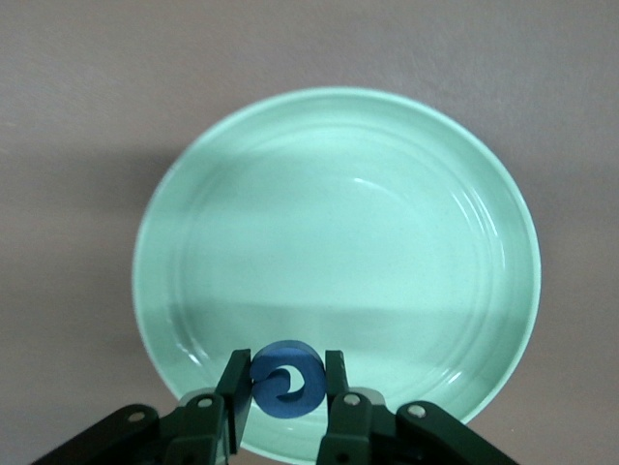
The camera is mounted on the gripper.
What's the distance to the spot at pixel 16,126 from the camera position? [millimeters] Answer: 191
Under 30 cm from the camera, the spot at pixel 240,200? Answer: yes
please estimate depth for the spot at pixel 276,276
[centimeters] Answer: 20.1
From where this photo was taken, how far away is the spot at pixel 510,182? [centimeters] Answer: 16.7
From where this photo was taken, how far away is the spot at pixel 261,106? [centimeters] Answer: 16.2
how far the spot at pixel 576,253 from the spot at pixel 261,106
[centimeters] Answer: 18.2
